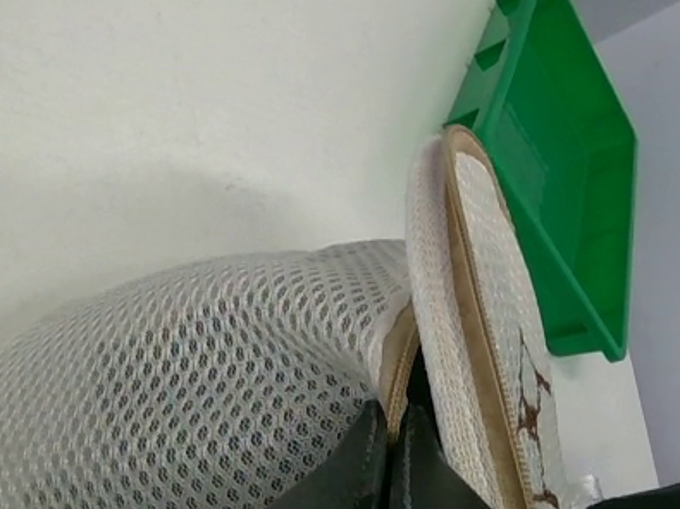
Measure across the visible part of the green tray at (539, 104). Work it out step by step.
Actual size ≈ 32.5 cm
Opposite edges: (490, 15), (627, 319)
Apparent size = √((627 − 490)² + (319 − 15)²) = 333 px
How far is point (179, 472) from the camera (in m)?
0.16
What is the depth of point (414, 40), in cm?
54.0
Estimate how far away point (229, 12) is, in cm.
37.5
